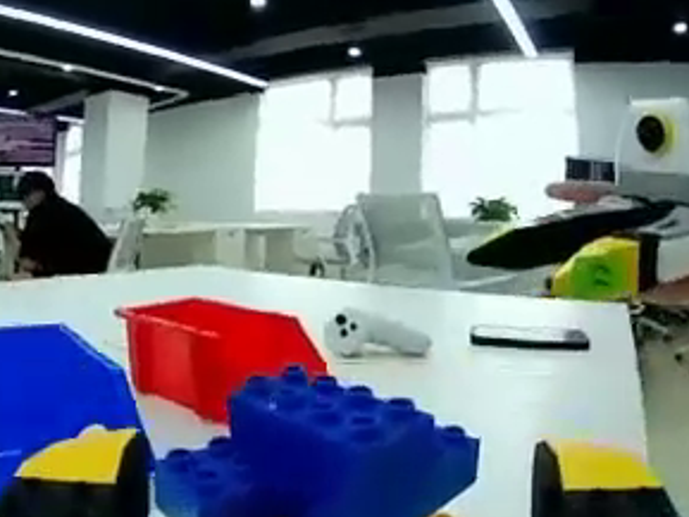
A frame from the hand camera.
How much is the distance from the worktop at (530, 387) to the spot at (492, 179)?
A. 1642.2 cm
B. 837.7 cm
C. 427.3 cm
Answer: C. 427.3 cm
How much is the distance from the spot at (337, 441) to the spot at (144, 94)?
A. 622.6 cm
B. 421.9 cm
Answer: A. 622.6 cm
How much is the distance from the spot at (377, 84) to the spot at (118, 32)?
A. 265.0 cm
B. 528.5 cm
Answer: A. 265.0 cm
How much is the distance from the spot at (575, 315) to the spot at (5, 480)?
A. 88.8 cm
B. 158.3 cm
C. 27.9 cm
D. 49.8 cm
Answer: A. 88.8 cm
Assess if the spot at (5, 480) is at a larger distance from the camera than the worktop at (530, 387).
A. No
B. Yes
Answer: A. No
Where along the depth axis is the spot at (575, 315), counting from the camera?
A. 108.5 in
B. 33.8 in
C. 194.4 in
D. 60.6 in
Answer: B. 33.8 in
